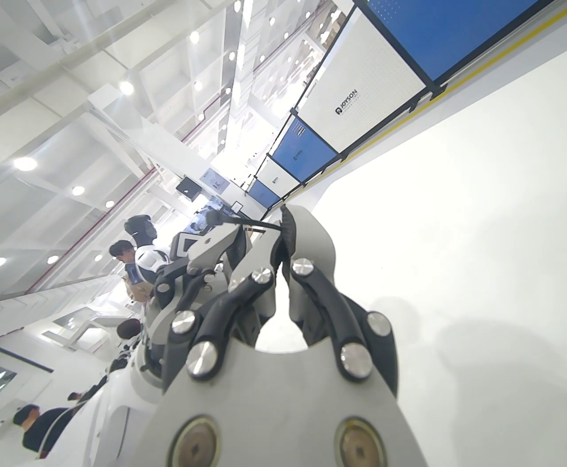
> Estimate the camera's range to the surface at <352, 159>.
~2.54 m.
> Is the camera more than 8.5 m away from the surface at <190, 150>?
No.
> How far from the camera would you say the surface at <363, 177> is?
~0.48 m.
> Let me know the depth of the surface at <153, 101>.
~5.44 m.
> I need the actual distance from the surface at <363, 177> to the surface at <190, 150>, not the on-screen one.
~5.44 m.
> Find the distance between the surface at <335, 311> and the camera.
~0.08 m.
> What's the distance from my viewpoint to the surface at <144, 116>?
~5.44 m.
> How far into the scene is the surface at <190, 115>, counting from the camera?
~6.52 m.
